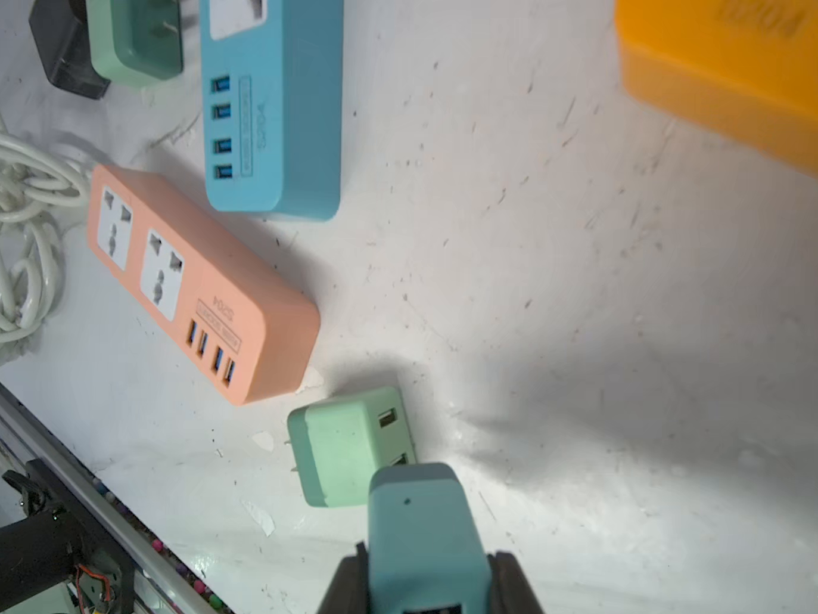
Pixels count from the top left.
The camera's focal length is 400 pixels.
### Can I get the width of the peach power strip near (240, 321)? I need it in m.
I'd say 0.057 m.

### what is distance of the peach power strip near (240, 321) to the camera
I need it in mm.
That's 174 mm.

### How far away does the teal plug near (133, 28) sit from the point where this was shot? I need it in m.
Depth: 0.200 m.

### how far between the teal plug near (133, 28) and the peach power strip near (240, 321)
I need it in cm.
It comes to 15.5 cm.

